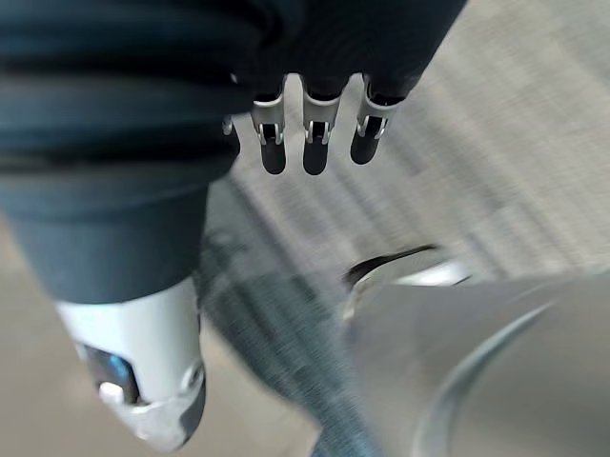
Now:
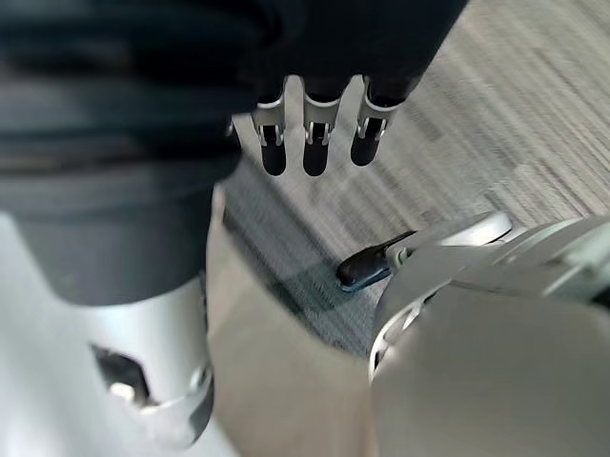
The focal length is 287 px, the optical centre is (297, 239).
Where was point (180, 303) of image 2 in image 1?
on the gripper
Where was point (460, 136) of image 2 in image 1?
[444, 172]
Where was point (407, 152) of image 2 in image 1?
[388, 184]
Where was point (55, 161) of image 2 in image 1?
on the gripper
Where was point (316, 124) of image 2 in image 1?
on the gripper
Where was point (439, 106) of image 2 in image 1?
[424, 140]
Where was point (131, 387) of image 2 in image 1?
on the gripper
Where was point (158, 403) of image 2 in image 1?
on the gripper
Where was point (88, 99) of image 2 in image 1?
on the gripper
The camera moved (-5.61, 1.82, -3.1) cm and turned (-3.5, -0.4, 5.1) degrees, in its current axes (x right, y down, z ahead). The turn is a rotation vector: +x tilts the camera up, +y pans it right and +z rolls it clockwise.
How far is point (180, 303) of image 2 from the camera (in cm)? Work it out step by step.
Same point in image 1: it moves with the camera, so can't triangulate
Depth ≈ 6.3 cm
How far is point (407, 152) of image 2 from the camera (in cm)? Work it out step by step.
Same point in image 1: (388, 184)
Lens distortion: small
With the camera's turn undone = (388, 184) rotated by (3.5, 0.4, -5.1) degrees = (385, 157)
Parallax in x = 385 - 407 = -22 px
Pixels from centre = 385 - 297 = 88 px
Depth = (focal length · move right - pixels from centre · move ahead) / parallax = (287 · (-5.61) - 88 · (-3.1)) / (-22) = (-1610.07 - (-272.8)) / (-22) = -1337.27 / (-22) = 60.8 cm
